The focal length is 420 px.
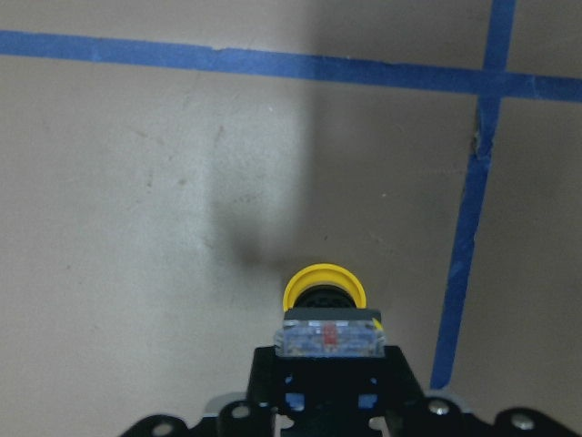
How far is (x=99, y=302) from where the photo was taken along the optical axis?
0.204 m

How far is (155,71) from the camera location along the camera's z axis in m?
0.180

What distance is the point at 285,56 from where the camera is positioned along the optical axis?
0.179 meters

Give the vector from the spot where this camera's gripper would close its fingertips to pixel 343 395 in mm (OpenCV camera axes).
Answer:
(3, -3, -29)

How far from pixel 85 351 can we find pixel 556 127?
0.245 meters

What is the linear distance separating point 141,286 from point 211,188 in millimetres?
59

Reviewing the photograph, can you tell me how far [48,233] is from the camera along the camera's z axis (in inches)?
7.70

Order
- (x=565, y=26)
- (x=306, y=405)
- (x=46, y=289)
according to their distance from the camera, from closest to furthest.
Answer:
(x=306, y=405)
(x=565, y=26)
(x=46, y=289)

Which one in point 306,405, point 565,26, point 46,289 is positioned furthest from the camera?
point 46,289

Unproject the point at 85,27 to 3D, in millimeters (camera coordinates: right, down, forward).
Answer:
(-87, -80, 176)

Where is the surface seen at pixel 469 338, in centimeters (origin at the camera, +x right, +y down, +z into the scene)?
(8.7, 5.9, 20.9)

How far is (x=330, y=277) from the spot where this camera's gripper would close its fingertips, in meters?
0.046

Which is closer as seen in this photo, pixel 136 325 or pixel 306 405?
pixel 306 405

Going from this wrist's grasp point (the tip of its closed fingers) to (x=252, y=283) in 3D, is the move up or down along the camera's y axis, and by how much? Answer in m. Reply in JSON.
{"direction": "up", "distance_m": 0.027}

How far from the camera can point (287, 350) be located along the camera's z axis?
13.9 centimetres

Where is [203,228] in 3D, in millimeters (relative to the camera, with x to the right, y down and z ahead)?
(-42, 4, 196)

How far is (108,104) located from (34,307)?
0.345 feet

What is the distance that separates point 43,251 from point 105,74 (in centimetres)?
8.8

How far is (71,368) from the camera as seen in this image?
0.211 meters

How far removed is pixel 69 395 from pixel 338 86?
202 mm

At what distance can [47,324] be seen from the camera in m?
0.206

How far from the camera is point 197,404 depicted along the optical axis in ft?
0.711

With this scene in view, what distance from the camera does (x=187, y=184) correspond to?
0.191 m

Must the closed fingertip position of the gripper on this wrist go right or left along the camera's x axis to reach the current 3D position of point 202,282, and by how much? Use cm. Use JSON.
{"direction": "left", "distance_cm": 5.6}

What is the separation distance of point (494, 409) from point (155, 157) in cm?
21.0

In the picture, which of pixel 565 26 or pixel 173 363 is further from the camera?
pixel 173 363
